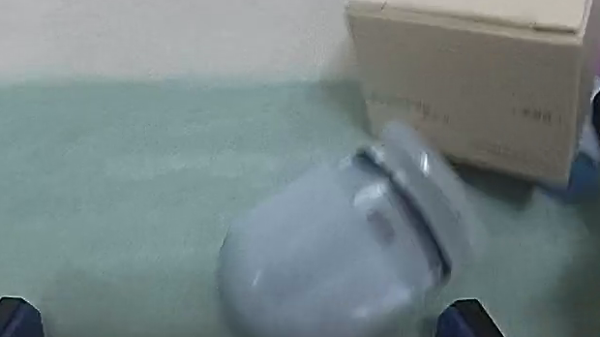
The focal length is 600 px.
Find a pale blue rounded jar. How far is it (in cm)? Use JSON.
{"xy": [330, 261], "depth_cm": 11.6}
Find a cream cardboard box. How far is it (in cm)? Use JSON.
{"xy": [485, 38], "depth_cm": 10.5}
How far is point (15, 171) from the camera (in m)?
0.140
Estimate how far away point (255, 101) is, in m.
0.154
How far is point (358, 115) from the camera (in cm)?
15.2
